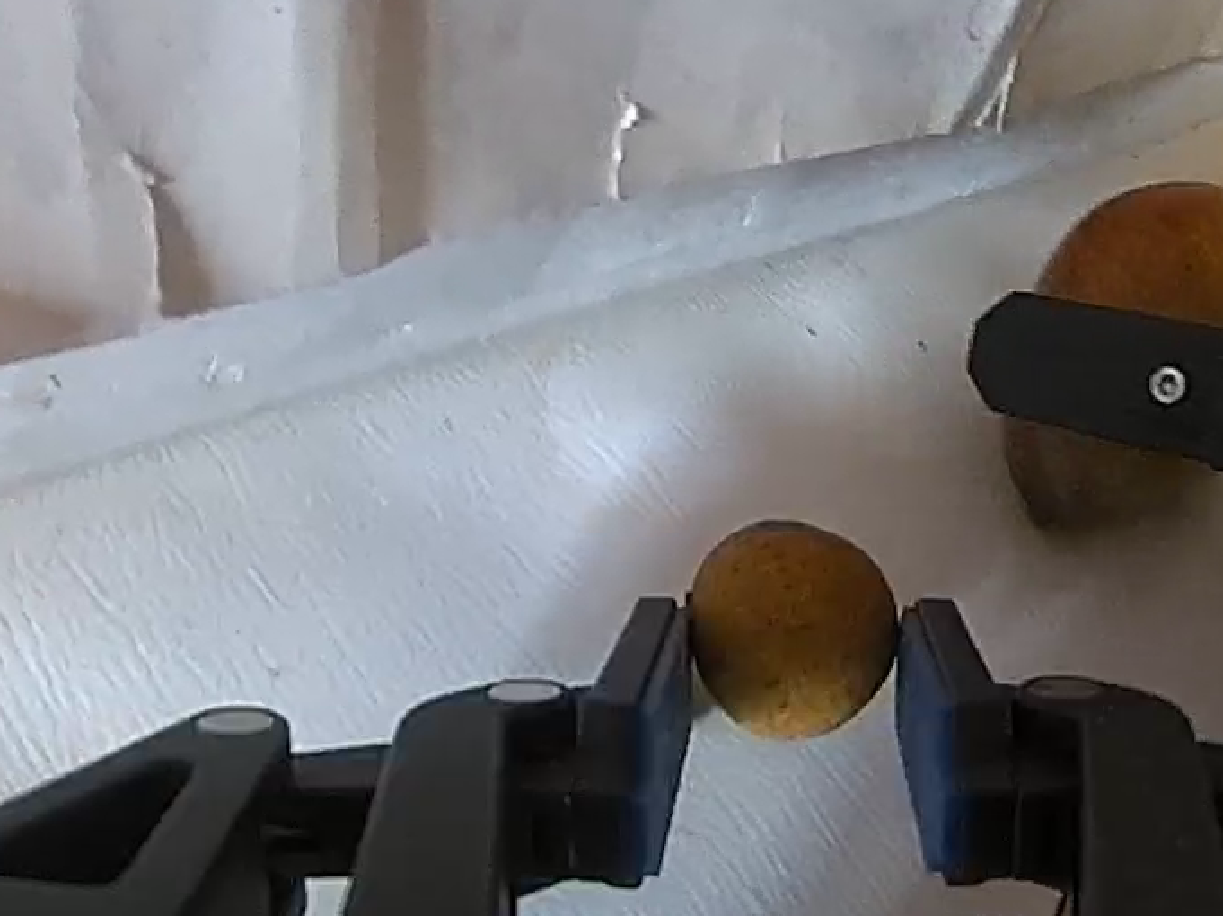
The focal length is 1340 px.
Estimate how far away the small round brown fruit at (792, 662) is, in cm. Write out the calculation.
Physical size ~ 2.4 cm
Edges: (792, 521), (792, 739)
Apparent size = 739 - 521 = 218 px
Depth = focal length * physical size / apparent size = 1340 * 2.4 / 218 = 14.8 cm
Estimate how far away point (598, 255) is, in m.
0.20
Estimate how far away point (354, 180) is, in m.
0.13
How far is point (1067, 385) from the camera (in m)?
0.19
